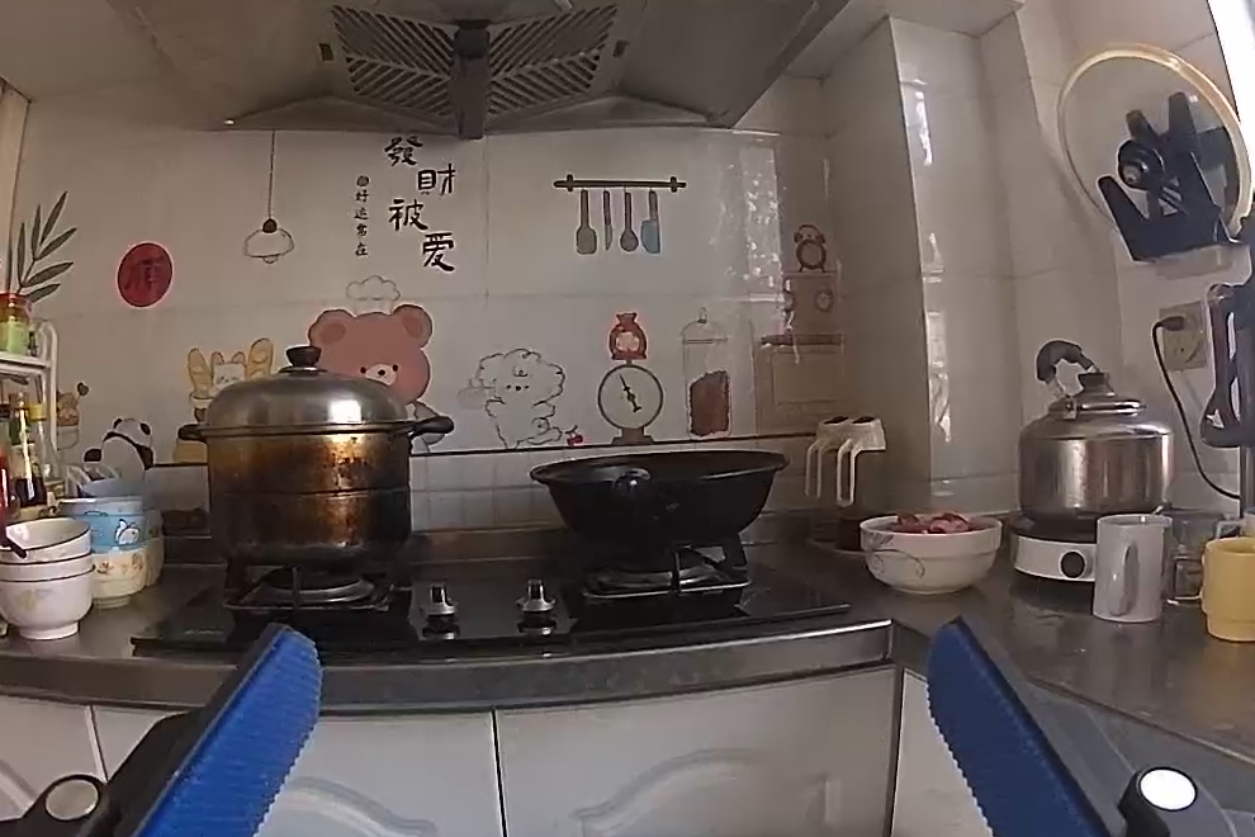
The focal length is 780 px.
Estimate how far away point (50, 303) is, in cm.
105.1
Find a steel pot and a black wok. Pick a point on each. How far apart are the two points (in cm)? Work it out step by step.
Steel pot: pixel (311, 452), depth ≈ 79.4 cm
Black wok: pixel (685, 497), depth ≈ 86.1 cm
Difference across the image ≈ 40.8 cm
Depth difference = 86.1 - 79.4 = 6.7 cm
Distance = sqrt(difference across the image^2 + depth difference^2) = sqrt(40.8^2 + 6.7^2) = 41.3 cm
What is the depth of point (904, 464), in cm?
112.3
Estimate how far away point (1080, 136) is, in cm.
94.0
